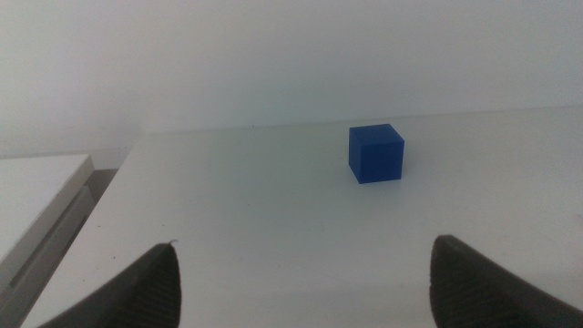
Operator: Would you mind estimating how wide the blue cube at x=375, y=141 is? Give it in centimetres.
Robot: 6.3
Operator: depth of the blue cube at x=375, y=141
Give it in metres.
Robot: 0.454
